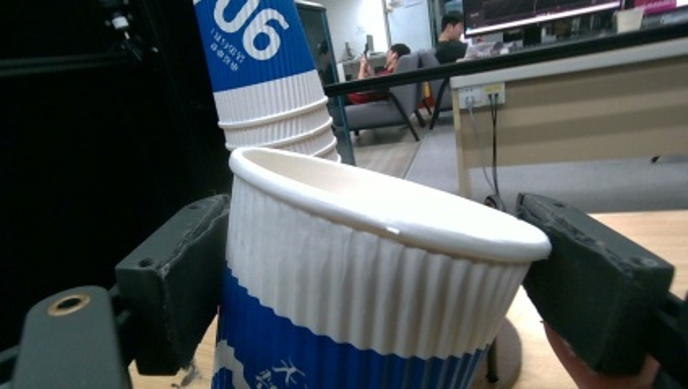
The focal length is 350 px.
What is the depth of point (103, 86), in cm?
110.6
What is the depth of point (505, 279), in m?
0.063
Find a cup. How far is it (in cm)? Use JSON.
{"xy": [357, 308], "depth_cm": 5.7}
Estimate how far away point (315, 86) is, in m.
0.233
